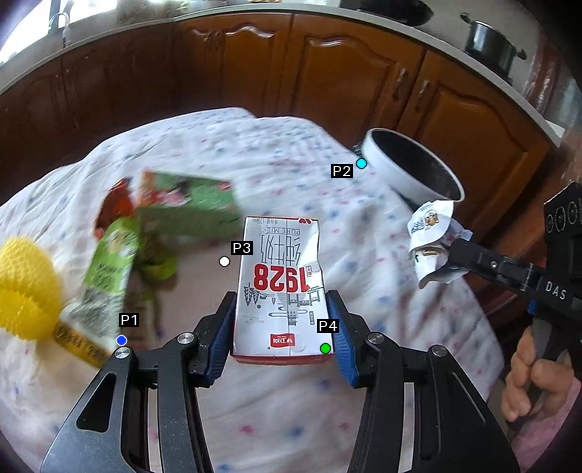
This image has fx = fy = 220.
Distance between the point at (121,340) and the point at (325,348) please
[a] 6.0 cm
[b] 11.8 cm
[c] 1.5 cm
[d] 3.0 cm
[b]

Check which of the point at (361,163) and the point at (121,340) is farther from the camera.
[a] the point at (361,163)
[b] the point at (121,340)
[a]

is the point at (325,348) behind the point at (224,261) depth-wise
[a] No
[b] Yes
[a]

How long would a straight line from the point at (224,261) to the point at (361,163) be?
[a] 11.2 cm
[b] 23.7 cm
[b]

